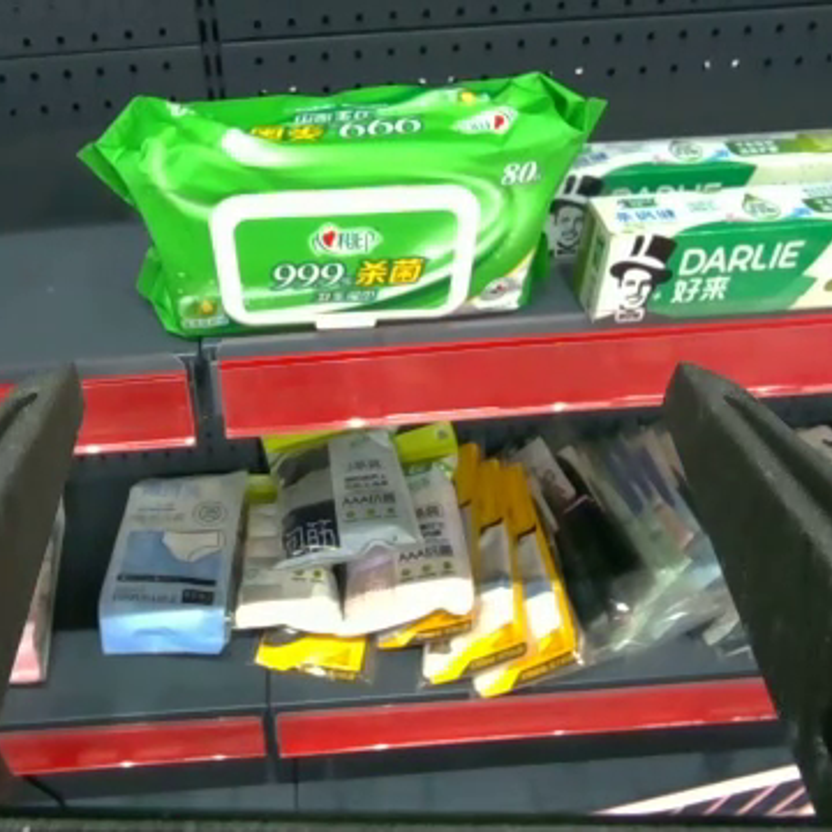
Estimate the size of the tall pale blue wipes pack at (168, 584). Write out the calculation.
Real size: about 17.3 cm
Endpoints: (161, 652), (180, 479)
Size in the image = sqrt((180 - 161)^2 + (652 - 479)^2) = 174 px
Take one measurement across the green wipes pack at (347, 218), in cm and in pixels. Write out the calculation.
Real size: about 10.5 cm
Endpoints: (340, 93), (354, 323)
Size in the image = sqrt((354 - 340)^2 + (323 - 93)^2) = 230 px
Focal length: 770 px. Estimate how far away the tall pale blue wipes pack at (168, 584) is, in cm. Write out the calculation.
Depth = focal length * real size / size in the image = 770 * 17.3 / 174 = 76.6 cm
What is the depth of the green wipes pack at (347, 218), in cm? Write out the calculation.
Depth = focal length * real size / size in the image = 770 * 10.5 / 230 = 35.2 cm
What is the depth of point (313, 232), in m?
0.331
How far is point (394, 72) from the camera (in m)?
0.590
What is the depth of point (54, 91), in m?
0.586
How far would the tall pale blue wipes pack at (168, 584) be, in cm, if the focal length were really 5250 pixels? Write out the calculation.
Depth = focal length * real size / size in the image = 5250 * 17.3 / 174 = 522.0 cm
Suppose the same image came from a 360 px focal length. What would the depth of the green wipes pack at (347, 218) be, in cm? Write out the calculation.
Depth = focal length * real size / size in the image = 360 * 10.5 / 230 = 16.4 cm
